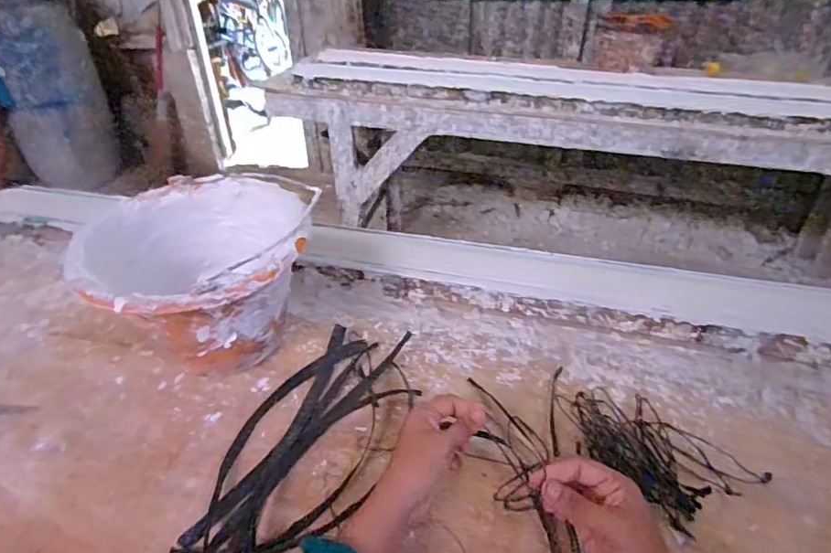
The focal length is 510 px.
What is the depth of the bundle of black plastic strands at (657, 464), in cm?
52.7
